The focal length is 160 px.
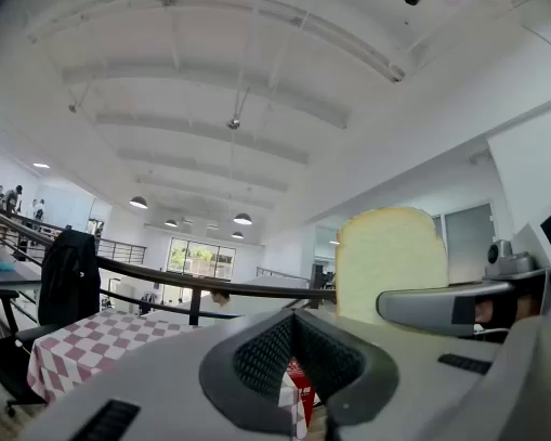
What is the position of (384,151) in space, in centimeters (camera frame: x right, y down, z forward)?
(130.7, -86.9, 166.4)

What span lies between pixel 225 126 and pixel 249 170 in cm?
145.6

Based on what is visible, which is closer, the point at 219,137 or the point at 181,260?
the point at 219,137

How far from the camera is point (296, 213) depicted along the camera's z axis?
12.896 ft

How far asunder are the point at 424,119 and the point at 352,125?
131.1 centimetres

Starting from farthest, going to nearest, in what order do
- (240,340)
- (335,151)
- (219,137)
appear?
(219,137)
(335,151)
(240,340)

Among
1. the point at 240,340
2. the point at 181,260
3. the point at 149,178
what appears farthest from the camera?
the point at 181,260

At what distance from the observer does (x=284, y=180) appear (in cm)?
466.5

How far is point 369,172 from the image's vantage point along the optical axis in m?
1.864

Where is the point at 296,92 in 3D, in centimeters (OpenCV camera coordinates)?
(27.7, -199.0, 218.1)

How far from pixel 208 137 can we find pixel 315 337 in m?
4.051

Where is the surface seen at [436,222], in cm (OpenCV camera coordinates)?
(304.3, -0.5, 226.6)

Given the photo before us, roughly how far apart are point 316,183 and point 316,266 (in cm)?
163.5

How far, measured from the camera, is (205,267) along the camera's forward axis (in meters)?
5.854

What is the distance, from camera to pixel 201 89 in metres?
2.302

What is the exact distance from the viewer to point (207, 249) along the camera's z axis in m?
5.998

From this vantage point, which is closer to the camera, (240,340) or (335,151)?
(240,340)

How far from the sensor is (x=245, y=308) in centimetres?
223.2

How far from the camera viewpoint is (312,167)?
11.639 ft

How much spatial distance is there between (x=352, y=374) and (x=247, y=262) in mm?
6266

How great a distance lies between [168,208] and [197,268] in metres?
2.729

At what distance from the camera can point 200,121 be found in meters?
3.081

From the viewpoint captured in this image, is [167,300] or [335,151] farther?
[167,300]
